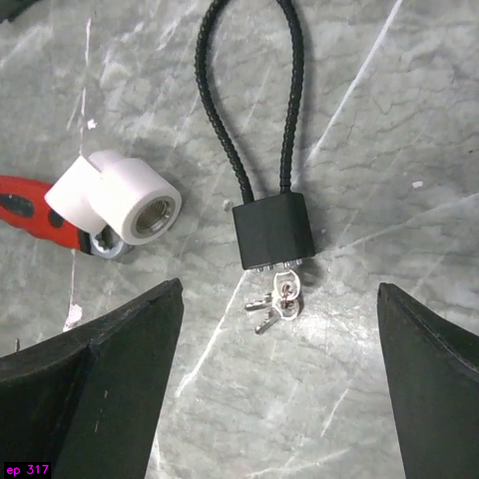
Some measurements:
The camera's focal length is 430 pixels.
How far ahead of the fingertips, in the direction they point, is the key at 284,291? 0.033 metres.
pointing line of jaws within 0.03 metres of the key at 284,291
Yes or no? No.
